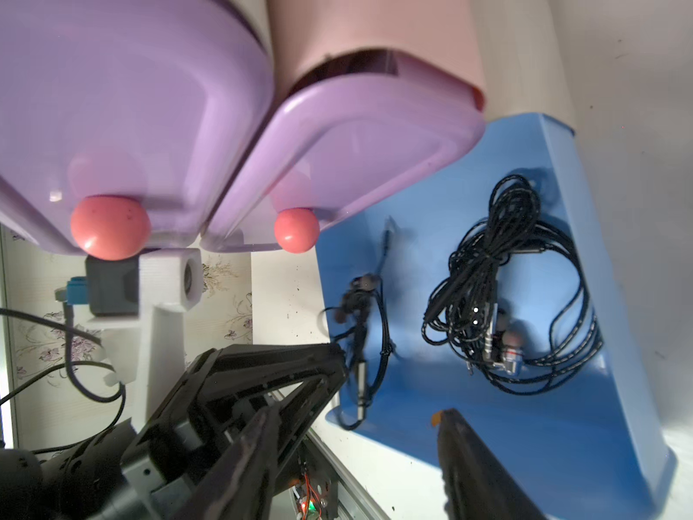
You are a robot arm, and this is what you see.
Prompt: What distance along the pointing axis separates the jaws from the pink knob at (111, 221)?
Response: approximately 3.3 cm

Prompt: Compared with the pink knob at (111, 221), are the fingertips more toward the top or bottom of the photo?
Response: bottom

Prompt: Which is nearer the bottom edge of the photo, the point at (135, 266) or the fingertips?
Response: the fingertips

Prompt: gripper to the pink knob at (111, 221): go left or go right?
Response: left

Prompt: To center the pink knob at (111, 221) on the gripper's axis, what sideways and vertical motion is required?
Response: left by 8.5 cm, then up by 5.3 cm

